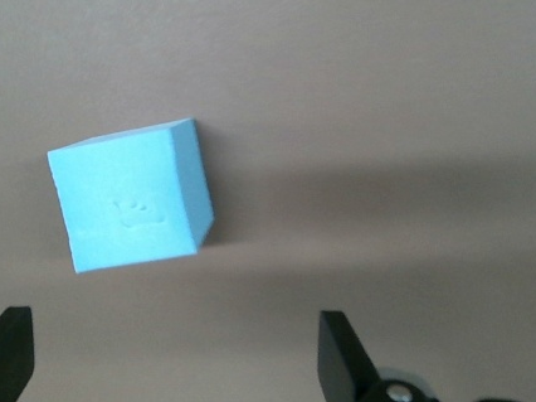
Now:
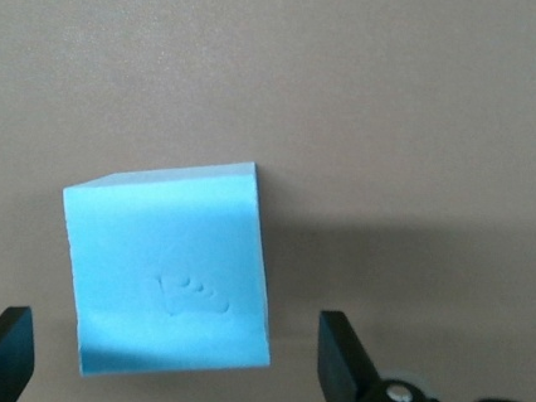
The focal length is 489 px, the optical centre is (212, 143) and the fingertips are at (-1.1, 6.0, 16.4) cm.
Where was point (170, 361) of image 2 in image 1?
[131, 256]
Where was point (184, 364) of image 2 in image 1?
[141, 258]
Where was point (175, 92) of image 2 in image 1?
[128, 72]
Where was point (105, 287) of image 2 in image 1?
[83, 214]
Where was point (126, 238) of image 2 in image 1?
[92, 180]
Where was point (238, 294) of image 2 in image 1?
[170, 209]
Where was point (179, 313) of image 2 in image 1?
[132, 225]
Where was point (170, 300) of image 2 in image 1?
[126, 217]
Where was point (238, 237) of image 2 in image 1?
[166, 169]
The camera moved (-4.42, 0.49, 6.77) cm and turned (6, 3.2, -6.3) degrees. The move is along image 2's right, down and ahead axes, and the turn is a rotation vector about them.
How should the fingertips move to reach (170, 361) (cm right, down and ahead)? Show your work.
In image 1: (131, 256)
Lens distortion: small
Corrected for the turn = (131, 256) rotated by (-6, -3.2, 6.3) degrees = (84, 301)
Disparity in x = 84 − 170 = -86 px
Pixels from centre = 84 − 212 = -128 px
Depth = (focal length × move right − pixels from centre × move ahead) ÷ disparity = (489 × (-4.42) − (-128) × 6.77) ÷ (-86) = (-2161.38 − (-866.56)) ÷ (-86) = -1294.82 ÷ (-86) = 15.1 cm
Right of the camera = (x − centre x) × depth ÷ focal length = (170 − 212) × 15.1 ÷ 489 = -1.3 cm
Down from the camera = (y − centre y) × depth ÷ focal length = (361 − 143) × 15.1 ÷ 489 = 6.7 cm
Offset = (right, down, depth) − fingertips = (-1.3, 6.7, 15.1) − (-1.1, 6.0, 16.4) = (-0.2, 0.7, -1.3) cm
Would closing now pinch that exact spot? yes
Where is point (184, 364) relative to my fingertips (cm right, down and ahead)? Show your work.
In image 1: (141, 258)
Lens distortion: small
Corrected for the turn = (141, 258) rotated by (-6, -3.2, 6.3) degrees = (95, 305)
Disparity in x = 95 − 184 = -89 px
Pixels from centre = 95 − 212 = -117 px
Depth = (focal length × move right − pixels from centre × move ahead) ÷ disparity = (489 × (-4.42) − (-117) × 6.77) ÷ (-89) = (-2161.38 − (-792.09)) ÷ (-89) = -1369.29 ÷ (-89) = 15.4 cm
Right of the camera = (x − centre x) × depth ÷ focal length = (184 − 212) × 15.4 ÷ 489 = -0.9 cm
Down from the camera = (y − centre y) × depth ÷ focal length = (364 − 143) × 15.4 ÷ 489 = 7.0 cm
Offset = (right, down, depth) − fingertips = (-0.9, 7.0, 15.4) − (-1.1, 6.0, 16.4) = (0.2, 1.0, -1.0) cm
Would closing now pinch that exact spot? yes
